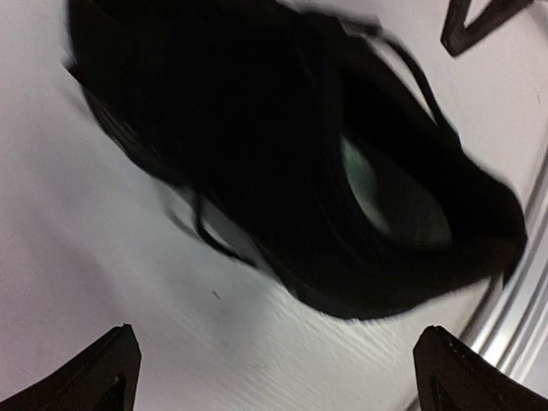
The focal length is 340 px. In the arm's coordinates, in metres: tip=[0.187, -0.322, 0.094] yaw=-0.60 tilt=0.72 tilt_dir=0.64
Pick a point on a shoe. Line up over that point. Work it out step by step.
Shoe: at (260, 104)
Going straight down, the gripper lands at: (238, 304)
Offset right in the image ≈ -0.004 m
Offset up in the image ≈ 0.083 m
Image right, in the arm's axes = (cos(yaw), sin(yaw)) = (cos(-0.60), sin(-0.60)) = (0.825, -0.565)
Image up, in the arm's axes = (-sin(yaw), cos(yaw)) = (0.565, 0.825)
Move = offset right × image right + offset up × image up = -0.004 × (0.825, -0.565) + 0.083 × (0.565, 0.825) = (0.044, 0.071) m
Goal = tip + move = (0.187, -0.322) + (0.044, 0.071) = (0.231, -0.251) m
Distance to move = √(0.044² + 0.071²) = 0.084 m
Lined up before the move (within 0.02 m)? 0.084 ≥ 0.02, so no
